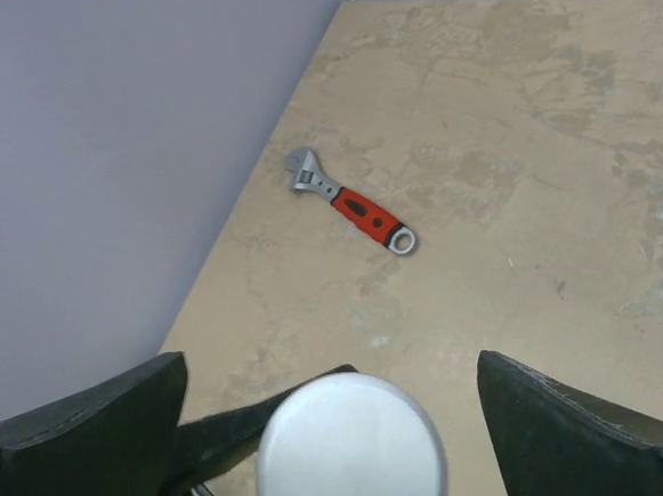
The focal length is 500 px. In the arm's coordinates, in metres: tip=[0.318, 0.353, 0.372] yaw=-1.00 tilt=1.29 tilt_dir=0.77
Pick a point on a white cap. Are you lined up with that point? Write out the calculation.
White cap: at (350, 439)
Going straight down, the gripper lands at: (565, 438)
Error right in the picture ≈ 0.019 m (as if seen from straight overhead; perspective puts the point's pixel left of the landing spot)
Error up in the picture ≈ -0.028 m
Picture right, in the arm's axes = (cos(yaw), sin(yaw)) = (cos(-1.00), sin(-1.00)) = (0.540, -0.841)
Picture up, in the arm's axes = (-sin(yaw), cos(yaw)) = (0.841, 0.540)
Move = error right * picture right + error up * picture up = 0.019 * (0.540, -0.841) + (-0.028) * (0.841, 0.540) = (-0.013, -0.031) m
New position = tip + move = (0.318, 0.353) + (-0.013, -0.031) = (0.305, 0.322) m
Distance to move = sqrt((-0.013)^2 + (-0.031)^2) = 0.034 m
Lined up (within 0.02 m)? 0.034 >= 0.02, so no
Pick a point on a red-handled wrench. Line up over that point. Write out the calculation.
Red-handled wrench: at (370, 217)
Going straight down, the gripper lands at: (565, 438)
Error right in the picture ≈ -0.163 m
Error up in the picture ≈ 0.252 m
Picture right, in the arm's axes = (cos(yaw), sin(yaw)) = (cos(-1.00), sin(-1.00)) = (0.540, -0.841)
Picture up, in the arm's axes = (-sin(yaw), cos(yaw)) = (0.841, 0.540)
Move = error right * picture right + error up * picture up = -0.163 * (0.540, -0.841) + 0.252 * (0.841, 0.540) = (0.124, 0.273) m
New position = tip + move = (0.318, 0.353) + (0.124, 0.273) = (0.442, 0.626) m
Distance to move = sqrt(0.124^2 + 0.273^2) = 0.300 m
Lined up already (within 0.02 m)? 0.300 >= 0.02, so no
